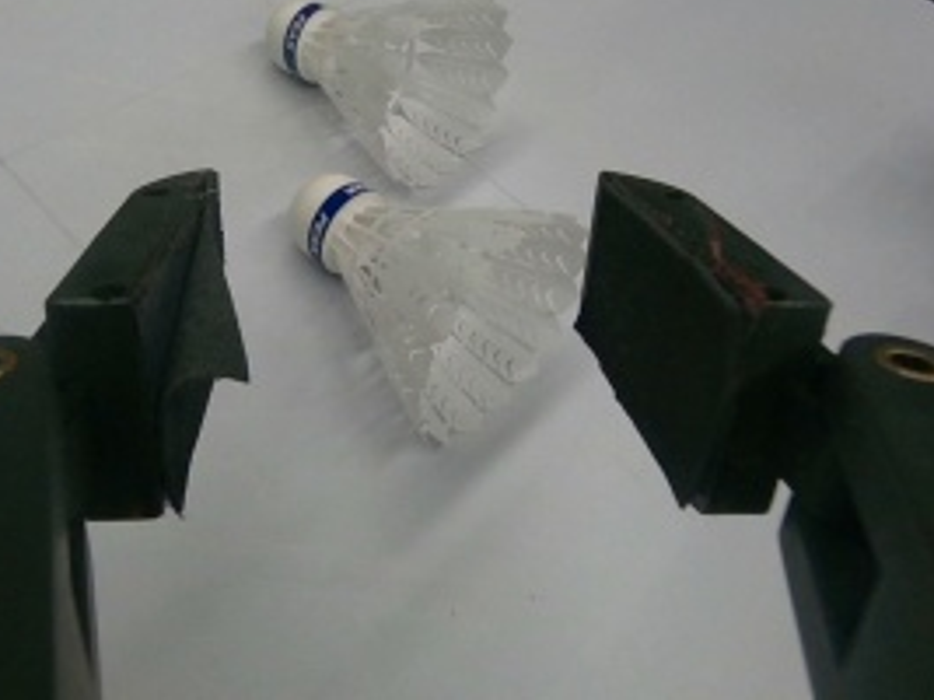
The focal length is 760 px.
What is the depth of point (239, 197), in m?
0.236
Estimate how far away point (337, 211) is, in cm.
20.4
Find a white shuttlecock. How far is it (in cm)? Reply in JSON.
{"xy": [400, 61], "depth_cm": 21.7}
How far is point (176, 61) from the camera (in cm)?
26.7
